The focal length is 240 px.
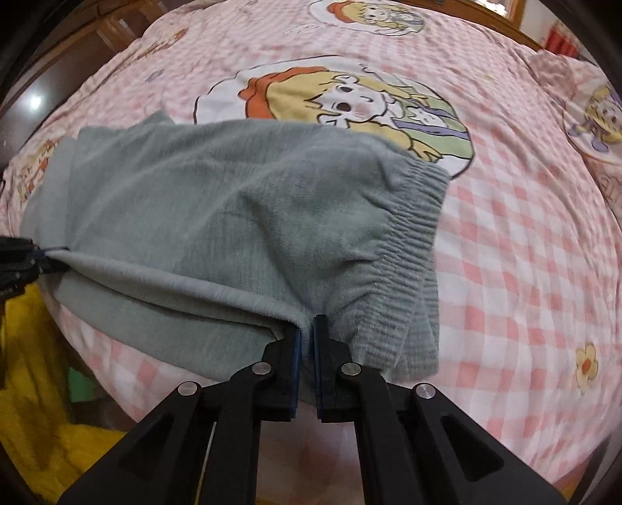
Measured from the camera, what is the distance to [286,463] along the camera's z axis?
3.37 inches

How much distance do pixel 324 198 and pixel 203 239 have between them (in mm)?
74

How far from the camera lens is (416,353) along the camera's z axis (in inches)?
3.95

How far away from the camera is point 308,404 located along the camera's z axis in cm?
10.4

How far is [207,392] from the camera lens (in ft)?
0.216

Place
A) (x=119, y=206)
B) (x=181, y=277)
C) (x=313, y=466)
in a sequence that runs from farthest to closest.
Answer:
(x=119, y=206), (x=181, y=277), (x=313, y=466)

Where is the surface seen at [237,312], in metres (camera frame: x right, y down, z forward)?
(-0.038, 0.026, 0.117)

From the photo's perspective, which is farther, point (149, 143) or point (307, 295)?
point (149, 143)

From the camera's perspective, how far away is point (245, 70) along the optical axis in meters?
0.274

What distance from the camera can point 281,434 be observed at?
0.306ft

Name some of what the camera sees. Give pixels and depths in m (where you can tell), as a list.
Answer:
- ribbed elastic waistband [404,241]: 0.106 m
- bedspread [525,241]
- pants [241,210]: 0.127 m

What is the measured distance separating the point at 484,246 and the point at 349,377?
14.5cm

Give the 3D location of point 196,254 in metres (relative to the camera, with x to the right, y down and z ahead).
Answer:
(-0.068, -0.004, 0.131)

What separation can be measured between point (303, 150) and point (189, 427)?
0.143 m

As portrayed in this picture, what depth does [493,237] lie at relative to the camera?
0.146 meters

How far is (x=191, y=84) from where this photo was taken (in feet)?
0.895

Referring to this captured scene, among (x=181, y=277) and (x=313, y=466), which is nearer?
(x=313, y=466)

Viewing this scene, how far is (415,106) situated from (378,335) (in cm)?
26.3
